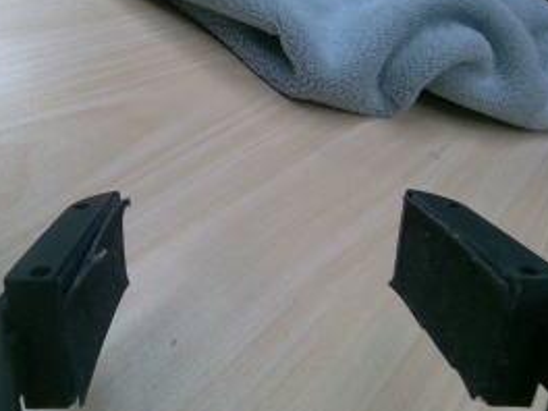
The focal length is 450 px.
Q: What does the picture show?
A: A fluffy blue-grey cloth lies on a light wood-grain surface, with two black gripper fingers in the foreground.
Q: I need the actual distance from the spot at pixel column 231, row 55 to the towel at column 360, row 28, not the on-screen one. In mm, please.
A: 70
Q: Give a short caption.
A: Gripper over a wooden surface
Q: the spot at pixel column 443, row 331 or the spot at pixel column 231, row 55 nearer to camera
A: spot at pixel column 443, row 331
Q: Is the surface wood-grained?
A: Yes, the surface has a light wood grain.
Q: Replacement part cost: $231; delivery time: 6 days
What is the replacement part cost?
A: The replacement part costs $231.
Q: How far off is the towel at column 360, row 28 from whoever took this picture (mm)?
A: 237
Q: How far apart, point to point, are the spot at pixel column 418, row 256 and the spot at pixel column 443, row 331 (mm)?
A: 15
